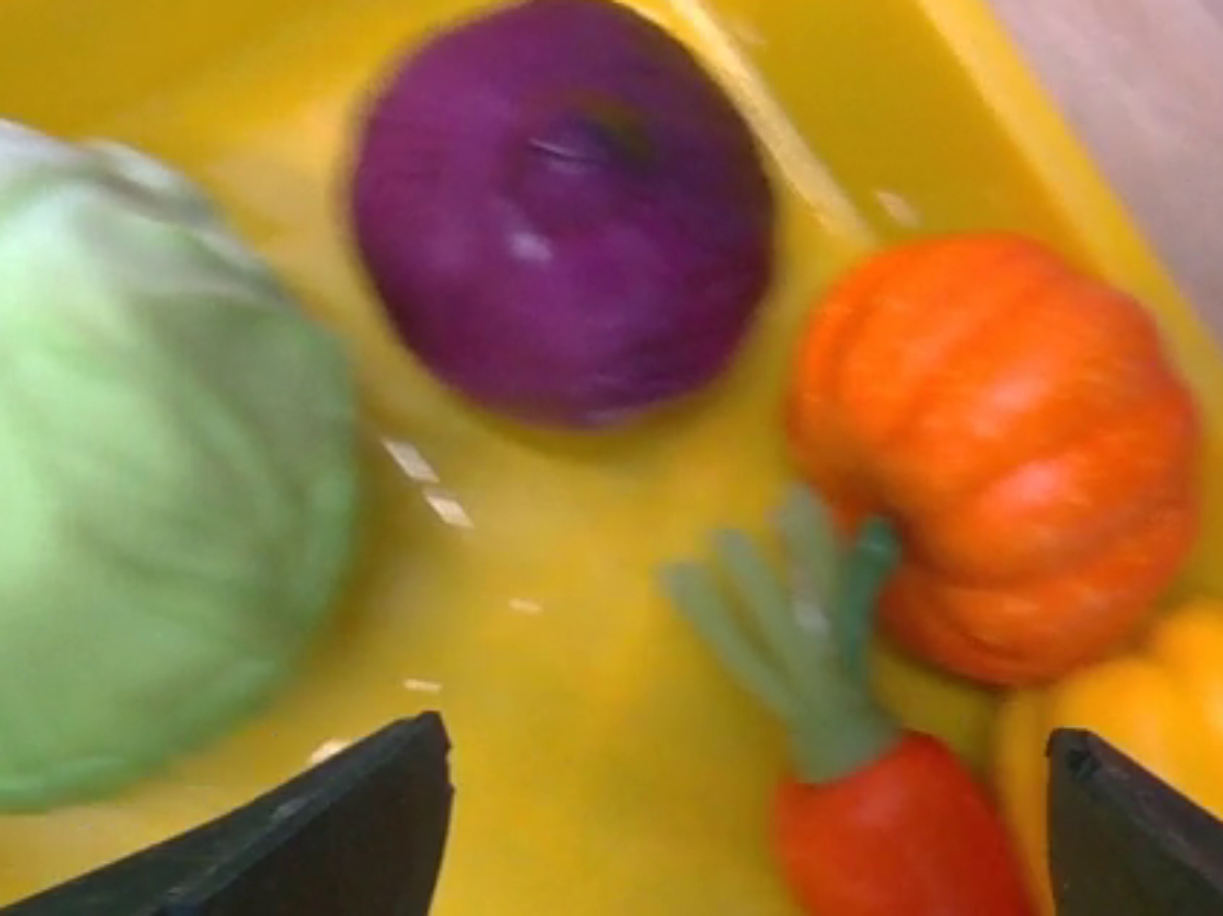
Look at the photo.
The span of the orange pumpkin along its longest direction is 0.079 m.
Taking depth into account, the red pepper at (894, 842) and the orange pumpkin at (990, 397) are 0.085 m apart.
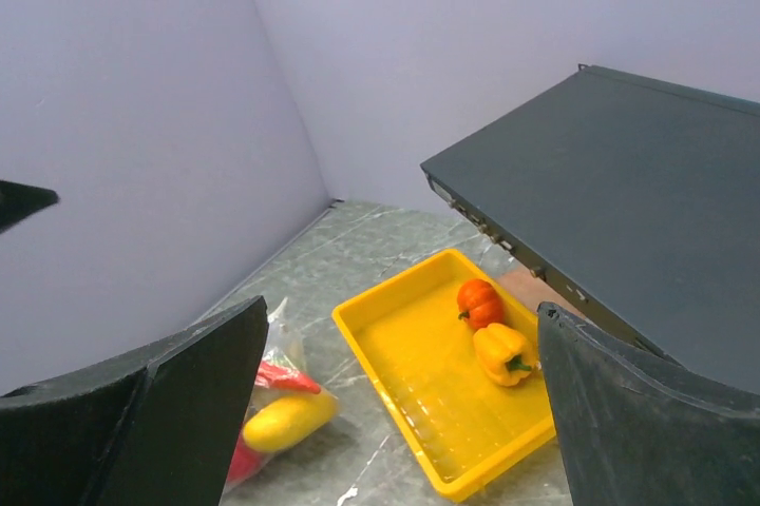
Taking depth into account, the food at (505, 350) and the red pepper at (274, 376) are 0.305 m apart.
